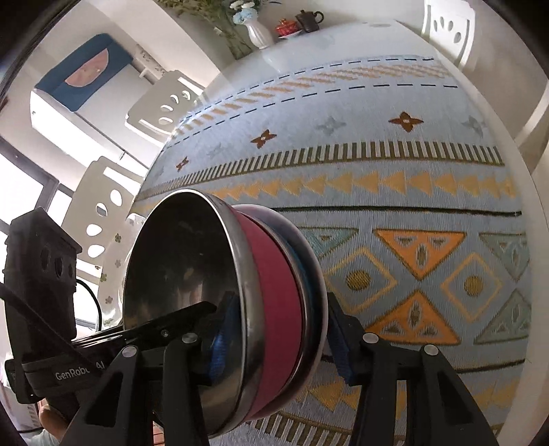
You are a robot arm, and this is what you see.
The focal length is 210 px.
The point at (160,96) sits 22 inches from the camera.
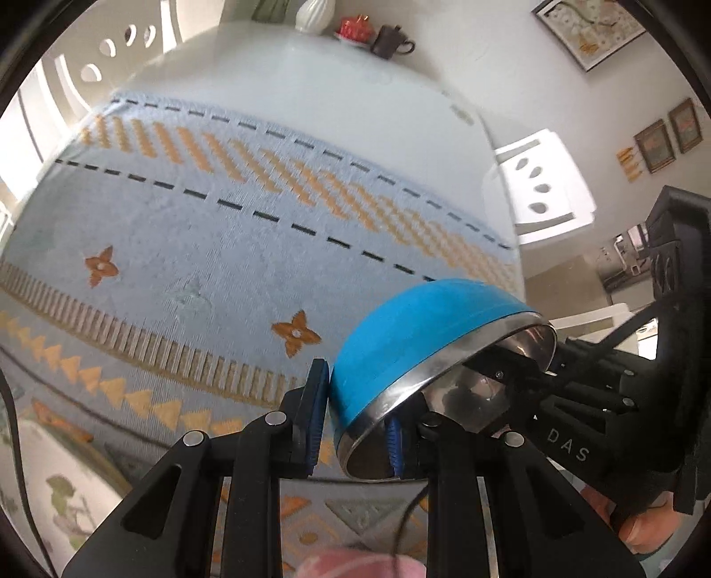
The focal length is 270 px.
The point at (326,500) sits 8 inches from the camera.
